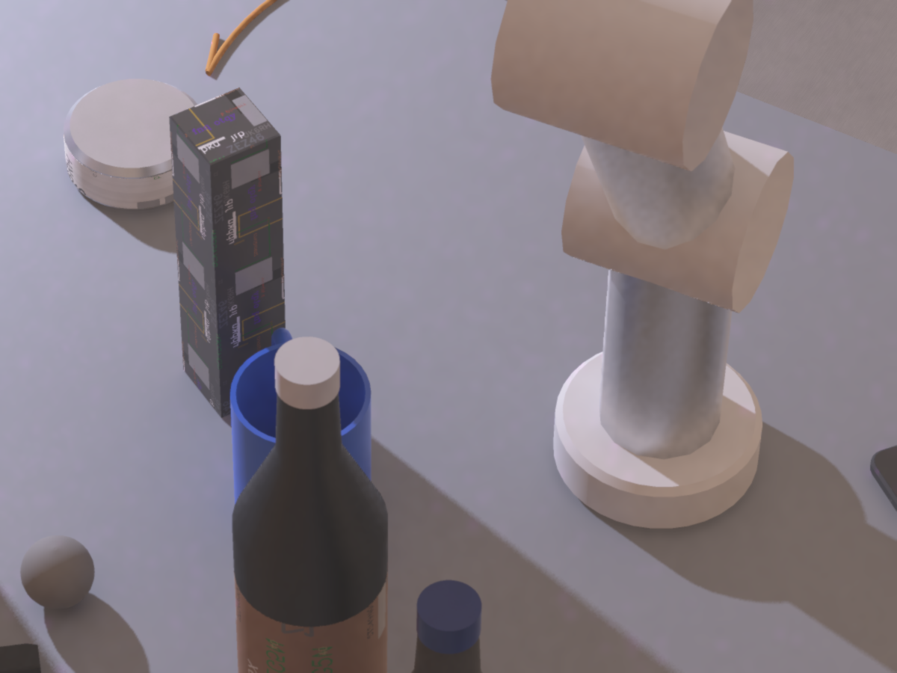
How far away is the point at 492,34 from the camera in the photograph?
7.348 feet

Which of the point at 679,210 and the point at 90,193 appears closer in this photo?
the point at 679,210

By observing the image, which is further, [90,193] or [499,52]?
[90,193]

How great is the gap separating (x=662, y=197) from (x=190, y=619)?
372 mm

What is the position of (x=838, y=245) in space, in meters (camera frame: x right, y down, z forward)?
(0.232, -0.054, 2.120)

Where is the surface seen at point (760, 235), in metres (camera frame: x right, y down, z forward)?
(0.162, -0.052, 1.842)

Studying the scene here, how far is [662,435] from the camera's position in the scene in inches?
76.52

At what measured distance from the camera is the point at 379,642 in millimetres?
1773

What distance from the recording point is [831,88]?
10.515 ft

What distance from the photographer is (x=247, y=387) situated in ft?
6.334

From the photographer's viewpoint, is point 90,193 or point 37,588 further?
point 90,193

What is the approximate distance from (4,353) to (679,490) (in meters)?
0.404

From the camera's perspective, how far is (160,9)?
88.60 inches

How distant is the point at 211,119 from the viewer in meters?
1.892

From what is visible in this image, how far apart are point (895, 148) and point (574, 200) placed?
4.483ft

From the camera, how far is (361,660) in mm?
1765

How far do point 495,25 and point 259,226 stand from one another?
1.223ft
